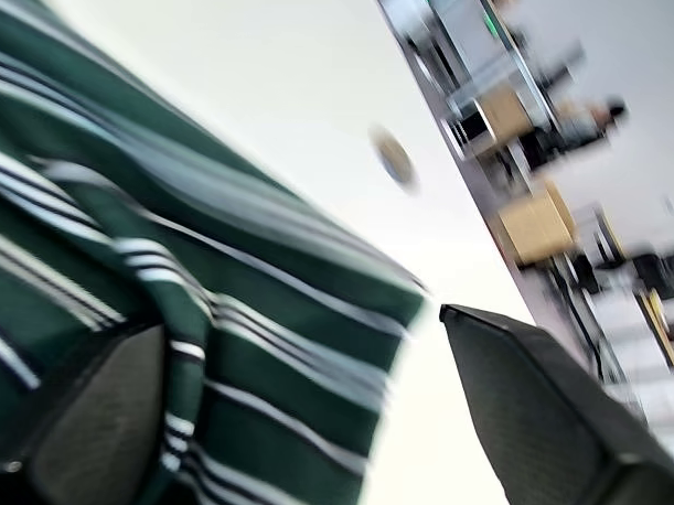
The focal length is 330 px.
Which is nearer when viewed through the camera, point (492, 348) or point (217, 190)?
point (492, 348)

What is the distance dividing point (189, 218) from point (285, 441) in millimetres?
71

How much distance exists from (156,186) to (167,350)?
0.165 feet

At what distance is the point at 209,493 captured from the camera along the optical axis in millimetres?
79

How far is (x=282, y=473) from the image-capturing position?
86mm

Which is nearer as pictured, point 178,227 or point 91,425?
point 91,425

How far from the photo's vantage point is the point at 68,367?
0.059 m

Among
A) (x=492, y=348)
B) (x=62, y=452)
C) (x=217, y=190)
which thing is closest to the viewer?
(x=62, y=452)

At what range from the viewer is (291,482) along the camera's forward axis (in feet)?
0.284

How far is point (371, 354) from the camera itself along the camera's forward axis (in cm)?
11.0

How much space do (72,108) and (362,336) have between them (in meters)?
0.105

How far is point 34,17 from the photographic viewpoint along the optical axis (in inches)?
3.58

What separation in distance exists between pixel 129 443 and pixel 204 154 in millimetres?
83

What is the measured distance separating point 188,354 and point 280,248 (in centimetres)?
4.4

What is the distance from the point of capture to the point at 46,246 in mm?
78

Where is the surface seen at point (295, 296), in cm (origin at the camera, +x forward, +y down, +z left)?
(11.1, 1.5, 1.4)

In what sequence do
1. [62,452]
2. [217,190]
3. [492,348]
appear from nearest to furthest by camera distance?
1. [62,452]
2. [492,348]
3. [217,190]

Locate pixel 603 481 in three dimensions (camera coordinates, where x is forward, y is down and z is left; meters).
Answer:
(0.048, 0.034, -0.040)

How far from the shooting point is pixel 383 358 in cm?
11.1

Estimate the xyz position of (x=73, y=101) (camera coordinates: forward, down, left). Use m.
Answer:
(0.090, -0.040, 0.070)

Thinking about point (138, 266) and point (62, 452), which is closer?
point (62, 452)

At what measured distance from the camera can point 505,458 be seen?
0.067m

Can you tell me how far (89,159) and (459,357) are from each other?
11.3 cm
